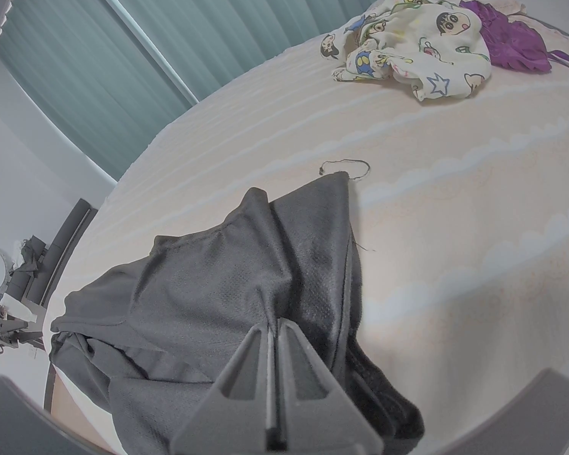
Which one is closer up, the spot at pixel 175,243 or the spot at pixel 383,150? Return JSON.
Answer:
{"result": "spot at pixel 383,150"}
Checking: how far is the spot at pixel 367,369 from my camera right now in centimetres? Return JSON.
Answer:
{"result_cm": 7.7}
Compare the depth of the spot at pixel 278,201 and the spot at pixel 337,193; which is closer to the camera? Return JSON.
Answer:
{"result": "spot at pixel 337,193"}
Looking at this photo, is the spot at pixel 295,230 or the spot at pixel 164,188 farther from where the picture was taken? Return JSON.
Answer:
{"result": "spot at pixel 164,188"}
